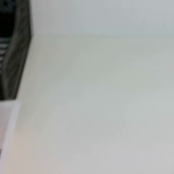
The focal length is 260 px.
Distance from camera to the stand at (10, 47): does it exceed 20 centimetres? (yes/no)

yes

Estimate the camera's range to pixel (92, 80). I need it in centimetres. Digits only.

50.8

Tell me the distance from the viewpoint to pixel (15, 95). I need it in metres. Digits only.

0.456

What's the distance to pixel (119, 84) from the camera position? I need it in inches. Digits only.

19.8

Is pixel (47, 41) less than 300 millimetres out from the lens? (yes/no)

no

